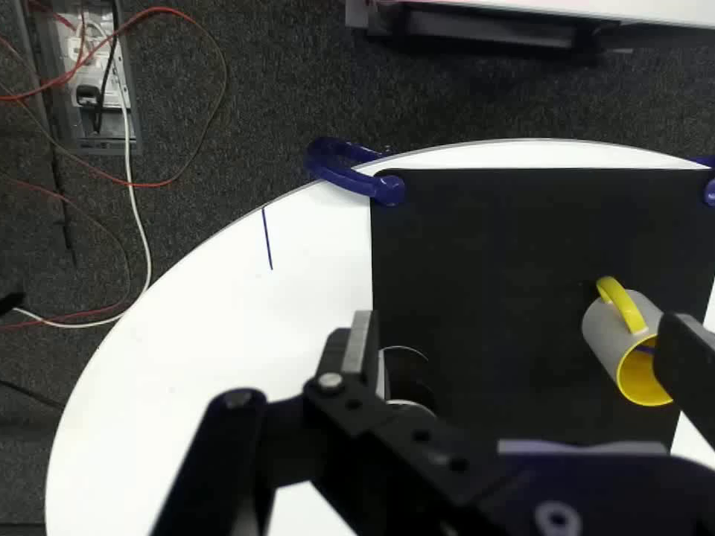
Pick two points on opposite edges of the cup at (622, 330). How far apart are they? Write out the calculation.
Real size ≈ 11.6 cm
Edges: (617, 281), (630, 401)
Apparent size = √((630 - 617)² + (401 - 281)²) = 121 px
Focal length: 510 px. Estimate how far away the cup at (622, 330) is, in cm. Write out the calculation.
Depth = focal length · real size / apparent size = 510 · 11.6 / 121 = 48.9 cm
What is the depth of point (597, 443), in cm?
63.3
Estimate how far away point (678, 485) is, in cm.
7.8
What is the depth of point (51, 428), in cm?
147.7
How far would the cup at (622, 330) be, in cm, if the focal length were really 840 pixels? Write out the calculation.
Depth = focal length · real size / apparent size = 840 · 11.6 / 121 = 80.5 cm
